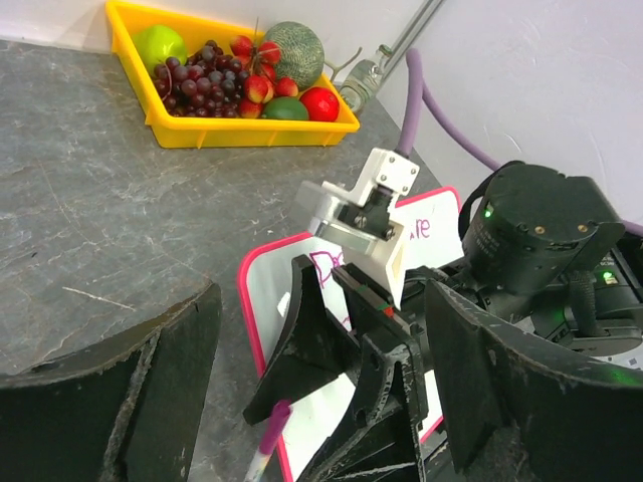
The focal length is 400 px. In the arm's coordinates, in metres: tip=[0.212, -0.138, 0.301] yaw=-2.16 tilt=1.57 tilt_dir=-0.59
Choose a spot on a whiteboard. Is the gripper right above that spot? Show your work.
Whiteboard: pixel (264, 281)
Spot straight below the gripper: (167, 451)
Offset right in the picture ~ 0.019 m
Offset up in the picture ~ 0.090 m
Picture right, in the arm's axes = (cos(yaw), sin(yaw)) = (cos(-2.16), sin(-2.16)) = (-0.556, -0.831)
Picture up, in the arm's axes = (-sin(yaw), cos(yaw)) = (0.831, -0.556)
Move = offset right * picture right + offset up * picture up = 0.019 * (-0.556, -0.831) + 0.090 * (0.831, -0.556) = (0.064, -0.066) m
Target = tip + move = (0.212, -0.138) + (0.064, -0.066) = (0.276, -0.204) m
Length of the move = sqrt(0.064**2 + (-0.066)**2) = 0.092 m
Lined up (within 0.02 m)? 0.092 >= 0.02, so no
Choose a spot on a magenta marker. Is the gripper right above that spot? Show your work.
Magenta marker: pixel (282, 411)
Spot straight below the gripper: (167, 451)
Offset right in the picture ~ 0.054 m
Offset up in the picture ~ 0.009 m
Picture right, in the arm's axes = (cos(yaw), sin(yaw)) = (cos(-2.16), sin(-2.16)) = (-0.556, -0.831)
Picture up, in the arm's axes = (-sin(yaw), cos(yaw)) = (0.831, -0.556)
Move = offset right * picture right + offset up * picture up = 0.054 * (-0.556, -0.831) + 0.009 * (0.831, -0.556) = (-0.023, -0.050) m
Target = tip + move = (0.212, -0.138) + (-0.023, -0.050) = (0.189, -0.188) m
Length of the move = sqrt((-0.023)**2 + (-0.050)**2) = 0.055 m
Lined up (within 0.02 m)? 0.055 >= 0.02, so no
